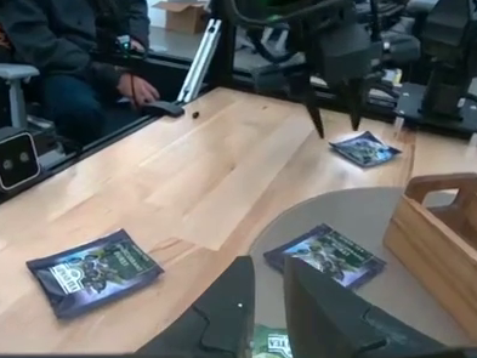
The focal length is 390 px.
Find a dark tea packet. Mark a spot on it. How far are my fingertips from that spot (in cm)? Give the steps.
Where the fingertips would meet: pixel (273, 273), depth ≈ 10.9 cm
Dark tea packet: pixel (91, 274), depth ≈ 27.3 cm
Ahead = object depth − fingertip depth = 27.3 − 10.9 = 16.4 cm
Right of the fingertips ≈ -11.1 cm
Down from the fingertips ≈ 2.9 cm
Straight-line distance = √(ahead² + right² + down²) = √(16.4² + (-11.1)² + 2.9²) = 20.0 cm
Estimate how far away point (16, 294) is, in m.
0.259
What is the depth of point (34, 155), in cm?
36.5
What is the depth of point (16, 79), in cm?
128.6
